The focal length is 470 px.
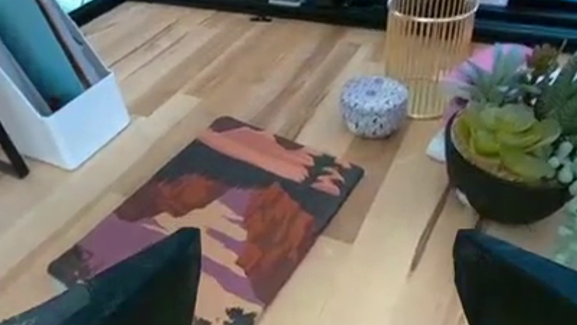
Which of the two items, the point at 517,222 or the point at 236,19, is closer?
the point at 517,222

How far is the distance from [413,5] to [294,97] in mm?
162

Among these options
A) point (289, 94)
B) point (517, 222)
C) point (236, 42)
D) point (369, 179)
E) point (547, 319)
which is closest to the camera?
point (547, 319)

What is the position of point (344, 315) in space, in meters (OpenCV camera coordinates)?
(0.038, 0.105, 0.318)

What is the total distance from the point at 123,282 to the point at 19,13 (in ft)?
1.353

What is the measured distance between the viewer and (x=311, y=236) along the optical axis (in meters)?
0.369

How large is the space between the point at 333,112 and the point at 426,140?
0.343 ft

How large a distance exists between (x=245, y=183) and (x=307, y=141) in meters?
0.084

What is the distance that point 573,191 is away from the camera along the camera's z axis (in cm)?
31.4

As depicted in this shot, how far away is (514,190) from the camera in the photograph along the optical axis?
0.323 metres

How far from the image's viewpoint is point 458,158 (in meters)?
0.345

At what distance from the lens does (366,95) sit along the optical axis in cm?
45.3

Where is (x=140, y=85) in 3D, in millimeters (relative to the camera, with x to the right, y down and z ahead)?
(-187, -97, 580)

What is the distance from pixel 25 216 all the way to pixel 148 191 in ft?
0.374

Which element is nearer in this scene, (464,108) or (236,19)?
(464,108)

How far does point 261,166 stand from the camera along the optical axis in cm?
44.2

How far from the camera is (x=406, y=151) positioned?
0.449m

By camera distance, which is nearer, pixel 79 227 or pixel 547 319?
pixel 547 319

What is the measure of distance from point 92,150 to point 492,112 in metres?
0.373

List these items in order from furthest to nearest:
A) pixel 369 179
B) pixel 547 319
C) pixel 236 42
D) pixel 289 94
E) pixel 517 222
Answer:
pixel 236 42, pixel 289 94, pixel 369 179, pixel 517 222, pixel 547 319

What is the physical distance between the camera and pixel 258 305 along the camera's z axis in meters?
0.320

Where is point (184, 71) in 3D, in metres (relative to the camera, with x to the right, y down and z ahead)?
(-0.135, -0.119, 0.605)

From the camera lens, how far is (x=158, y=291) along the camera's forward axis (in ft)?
0.261
